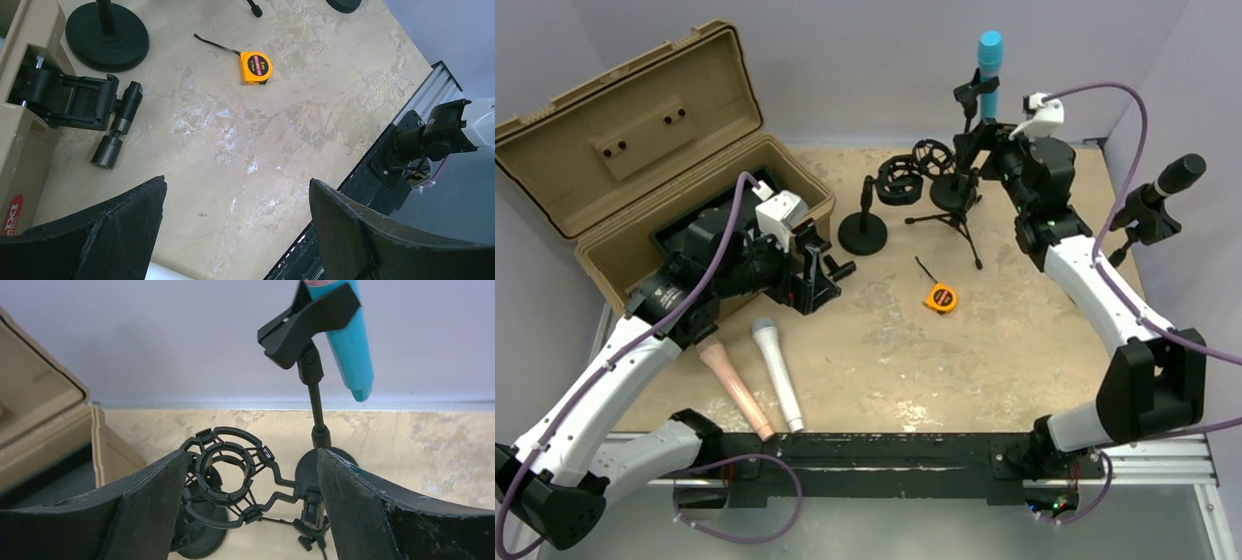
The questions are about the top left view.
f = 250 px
How far should you strafe to line up with the yellow tape measure @ column 254, row 66, in millimetres? -> right 15
find the forward offset of the yellow tape measure @ column 254, row 66 from the fingertips along the gripper's pointing direction
In millimetres, please. Just the number. -> 308
